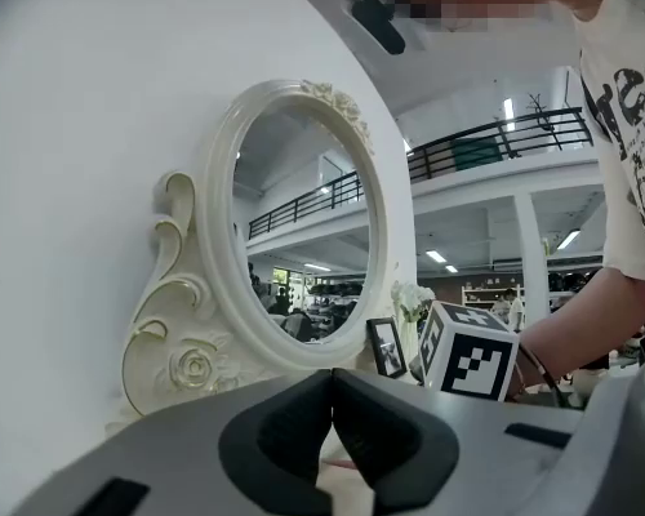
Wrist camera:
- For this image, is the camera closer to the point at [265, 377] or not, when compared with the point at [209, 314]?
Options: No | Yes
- No
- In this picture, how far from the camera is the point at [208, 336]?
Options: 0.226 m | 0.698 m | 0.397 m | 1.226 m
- 0.226 m
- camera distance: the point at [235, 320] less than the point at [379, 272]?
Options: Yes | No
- Yes
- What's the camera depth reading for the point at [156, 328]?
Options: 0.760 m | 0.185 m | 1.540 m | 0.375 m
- 0.185 m
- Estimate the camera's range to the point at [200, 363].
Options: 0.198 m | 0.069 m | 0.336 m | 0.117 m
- 0.198 m
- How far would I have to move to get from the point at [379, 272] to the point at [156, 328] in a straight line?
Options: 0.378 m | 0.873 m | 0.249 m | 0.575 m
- 0.575 m
